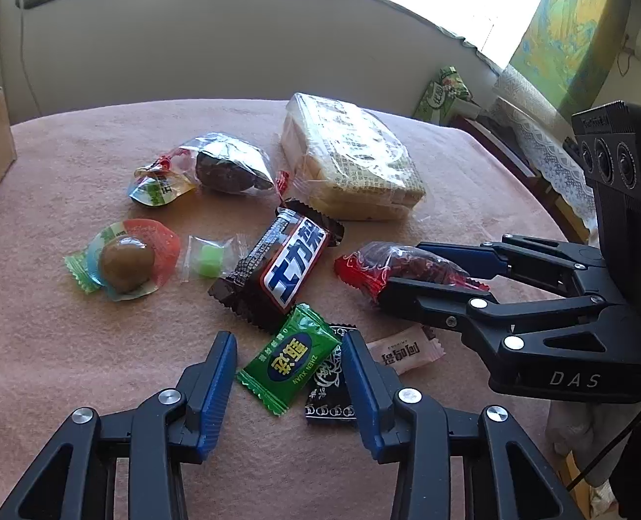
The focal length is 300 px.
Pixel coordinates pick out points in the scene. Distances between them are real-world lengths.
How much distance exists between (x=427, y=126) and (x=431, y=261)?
329 mm

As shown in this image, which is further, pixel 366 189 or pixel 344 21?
pixel 344 21

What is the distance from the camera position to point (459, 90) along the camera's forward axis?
0.770 m

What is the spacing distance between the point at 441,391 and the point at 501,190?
0.316 metres

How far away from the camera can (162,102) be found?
230 mm

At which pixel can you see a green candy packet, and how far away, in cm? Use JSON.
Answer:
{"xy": [292, 360], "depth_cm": 11.6}

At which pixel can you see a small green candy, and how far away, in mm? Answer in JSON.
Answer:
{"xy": [208, 260], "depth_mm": 133}

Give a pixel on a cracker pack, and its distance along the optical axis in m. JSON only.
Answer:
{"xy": [348, 164], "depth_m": 0.172}

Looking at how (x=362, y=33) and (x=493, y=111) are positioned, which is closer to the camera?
(x=362, y=33)

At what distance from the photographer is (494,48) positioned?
2.628ft

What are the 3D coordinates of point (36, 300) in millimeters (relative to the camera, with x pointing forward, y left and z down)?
(94, 132, 19)

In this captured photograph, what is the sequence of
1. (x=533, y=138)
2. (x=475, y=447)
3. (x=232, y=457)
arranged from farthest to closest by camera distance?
(x=533, y=138)
(x=232, y=457)
(x=475, y=447)

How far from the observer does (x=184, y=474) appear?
80 mm

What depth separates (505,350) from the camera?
7.9cm

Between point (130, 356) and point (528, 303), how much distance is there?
16.0 centimetres

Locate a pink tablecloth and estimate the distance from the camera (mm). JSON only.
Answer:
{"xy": [48, 353], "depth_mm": 85}

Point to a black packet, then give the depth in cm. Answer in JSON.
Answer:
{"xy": [331, 392], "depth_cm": 11.4}

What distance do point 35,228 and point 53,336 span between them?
0.073m

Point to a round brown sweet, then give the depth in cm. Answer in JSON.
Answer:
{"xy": [127, 262], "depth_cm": 11.3}

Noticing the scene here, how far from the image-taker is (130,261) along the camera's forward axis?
0.375 ft

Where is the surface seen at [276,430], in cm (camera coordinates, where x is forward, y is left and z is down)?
(10.3, 1.6, 6.6)

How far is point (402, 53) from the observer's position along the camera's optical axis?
706mm

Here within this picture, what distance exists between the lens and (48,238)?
0.374 feet
